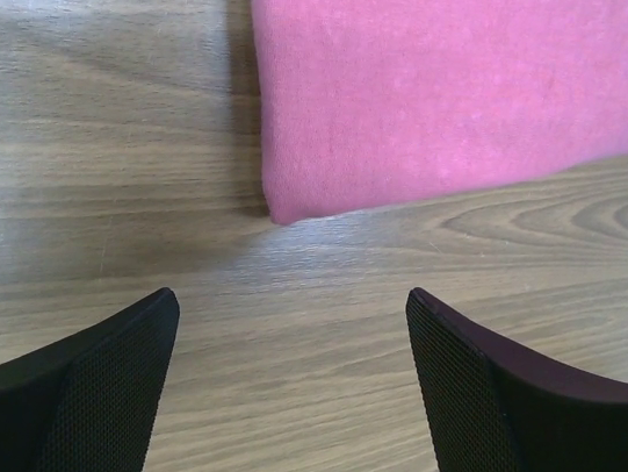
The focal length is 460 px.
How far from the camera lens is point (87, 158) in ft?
0.473

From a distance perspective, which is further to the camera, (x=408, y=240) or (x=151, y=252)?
(x=408, y=240)

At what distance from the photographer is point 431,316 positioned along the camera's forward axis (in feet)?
0.403

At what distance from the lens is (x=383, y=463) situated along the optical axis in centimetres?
26.0

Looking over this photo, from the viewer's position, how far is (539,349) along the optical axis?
28.2 cm

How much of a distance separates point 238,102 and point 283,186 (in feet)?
0.113

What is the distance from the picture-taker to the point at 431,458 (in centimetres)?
27.7

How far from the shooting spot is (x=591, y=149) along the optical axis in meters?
0.198

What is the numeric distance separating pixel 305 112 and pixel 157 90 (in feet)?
0.159

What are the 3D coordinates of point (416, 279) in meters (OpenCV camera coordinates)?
(0.049, 0.021, 0.219)

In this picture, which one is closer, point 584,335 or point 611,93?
point 611,93

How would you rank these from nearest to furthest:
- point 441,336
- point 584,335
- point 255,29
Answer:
point 441,336, point 255,29, point 584,335

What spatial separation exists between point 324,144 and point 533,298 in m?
0.179

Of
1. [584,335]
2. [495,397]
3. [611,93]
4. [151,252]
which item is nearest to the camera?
[495,397]

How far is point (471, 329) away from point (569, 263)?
0.632 ft

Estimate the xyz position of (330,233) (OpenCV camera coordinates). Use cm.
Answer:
(0.7, -0.1, 19.1)

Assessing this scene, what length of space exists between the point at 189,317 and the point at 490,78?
14.7cm

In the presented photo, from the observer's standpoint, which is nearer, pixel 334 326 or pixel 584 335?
pixel 334 326

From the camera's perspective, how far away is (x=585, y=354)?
307 millimetres

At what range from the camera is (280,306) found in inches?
7.61

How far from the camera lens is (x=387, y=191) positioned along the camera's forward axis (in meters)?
0.168

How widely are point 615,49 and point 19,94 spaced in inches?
8.39

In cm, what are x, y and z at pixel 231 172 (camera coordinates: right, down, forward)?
(-3.0, -2.3, 16.5)
